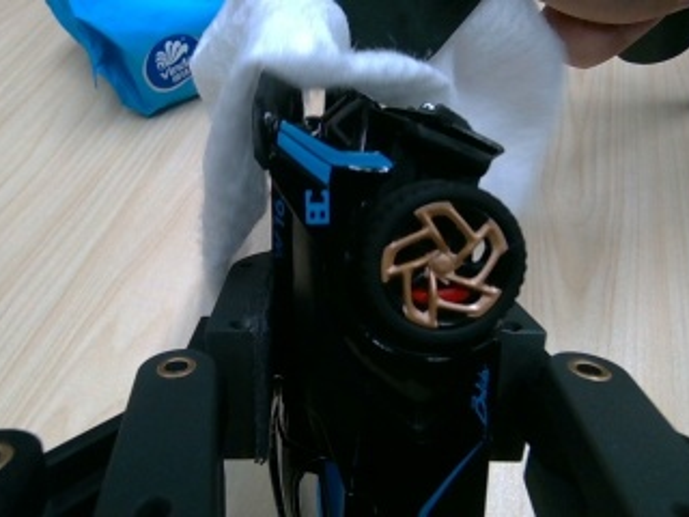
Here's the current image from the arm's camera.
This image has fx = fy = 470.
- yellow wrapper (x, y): not visible
- true distance the spot at (252,403) to the black toy car at (373,283): 0.03 metres
- distance between the spot at (362,164) and the spot at (29,37): 0.38 metres
